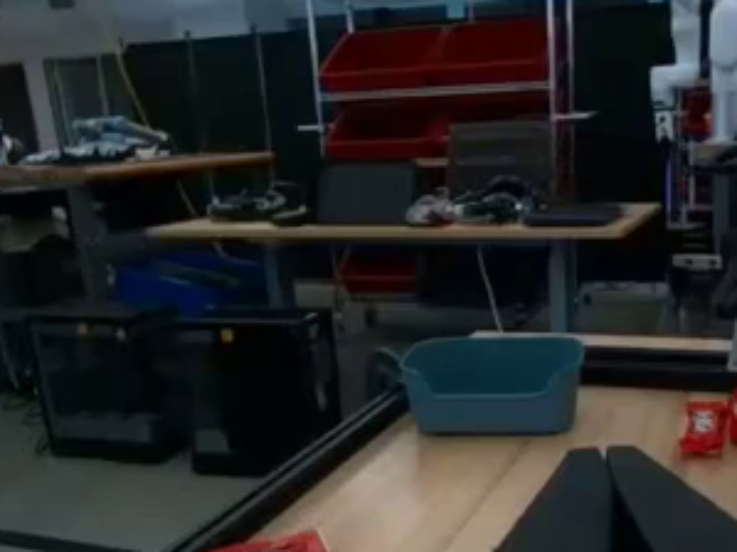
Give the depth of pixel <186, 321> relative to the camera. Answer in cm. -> Around 283.6 cm
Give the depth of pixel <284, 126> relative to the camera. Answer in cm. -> Around 439.7 cm
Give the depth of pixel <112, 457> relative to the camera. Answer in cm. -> Around 308.1 cm
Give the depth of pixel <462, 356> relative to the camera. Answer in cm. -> Around 73.9 cm
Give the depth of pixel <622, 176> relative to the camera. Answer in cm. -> Around 360.6 cm
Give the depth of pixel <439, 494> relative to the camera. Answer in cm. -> Around 56.0 cm
